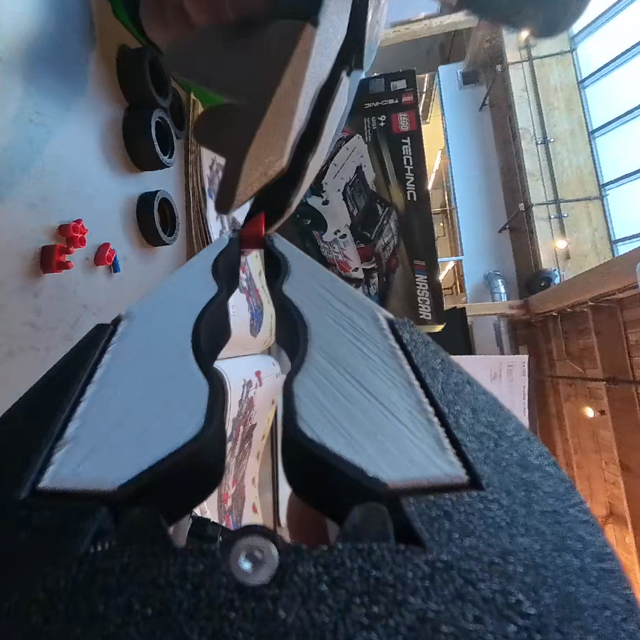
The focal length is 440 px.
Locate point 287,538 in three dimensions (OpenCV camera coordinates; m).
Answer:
(-0.063, 0.330, 0.701)

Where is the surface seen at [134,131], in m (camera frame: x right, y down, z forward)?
(-0.133, -0.133, 0.277)

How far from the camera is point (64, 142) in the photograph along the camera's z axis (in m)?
0.219

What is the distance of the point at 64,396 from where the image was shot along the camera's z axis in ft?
0.239

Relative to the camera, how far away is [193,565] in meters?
0.052

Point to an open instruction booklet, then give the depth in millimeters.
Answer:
(249, 325), 445 millimeters

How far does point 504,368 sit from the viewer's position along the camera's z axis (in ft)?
2.670

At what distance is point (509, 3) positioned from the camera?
0.187 metres

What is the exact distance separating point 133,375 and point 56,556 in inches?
1.25

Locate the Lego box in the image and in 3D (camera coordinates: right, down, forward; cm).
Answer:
(382,201), at (9.4, -20.3, 73.6)

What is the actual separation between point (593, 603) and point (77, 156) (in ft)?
0.909

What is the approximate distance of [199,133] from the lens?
0.183m

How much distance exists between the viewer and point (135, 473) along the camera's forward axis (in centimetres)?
6.4

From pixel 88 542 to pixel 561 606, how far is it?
0.058 metres

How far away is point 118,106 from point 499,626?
1.080 ft

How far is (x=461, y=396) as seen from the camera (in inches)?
3.35
